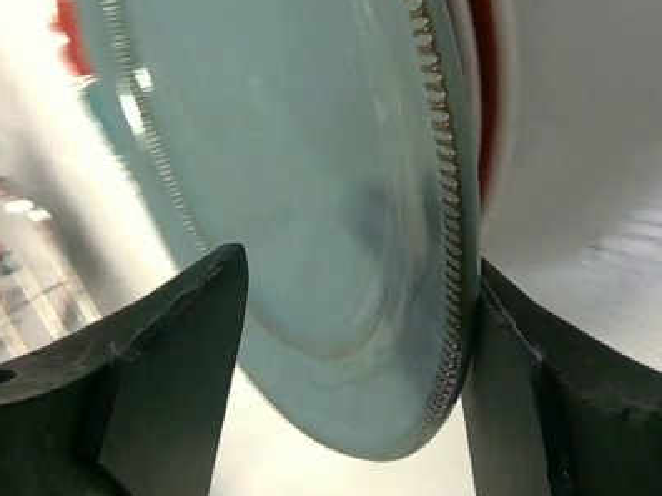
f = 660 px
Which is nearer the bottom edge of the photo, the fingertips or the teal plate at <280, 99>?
the fingertips
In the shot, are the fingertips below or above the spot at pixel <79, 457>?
above
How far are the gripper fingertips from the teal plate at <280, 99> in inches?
2.5 inches
